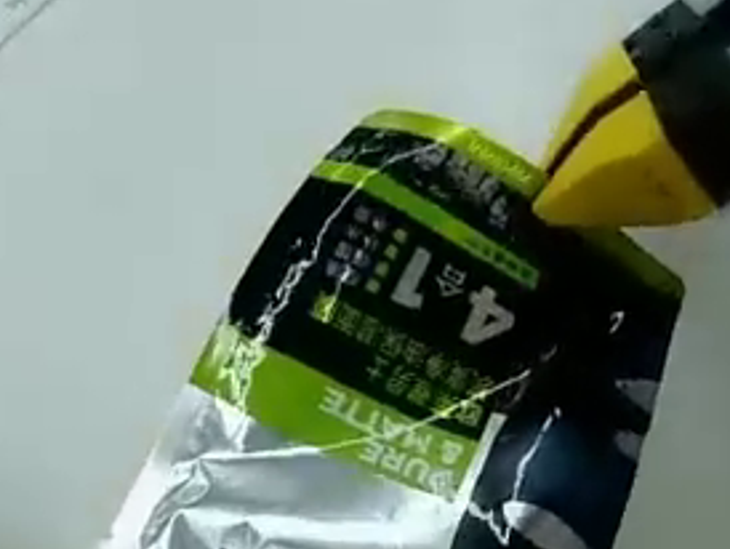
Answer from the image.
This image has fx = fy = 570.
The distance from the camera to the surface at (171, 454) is 0.14 m.
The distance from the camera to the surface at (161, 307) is 0.16 m.
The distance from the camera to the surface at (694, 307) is 0.16 m.
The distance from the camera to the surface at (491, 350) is 0.15 m.
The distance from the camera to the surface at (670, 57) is 0.11 m.
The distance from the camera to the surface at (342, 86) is 0.21 m.
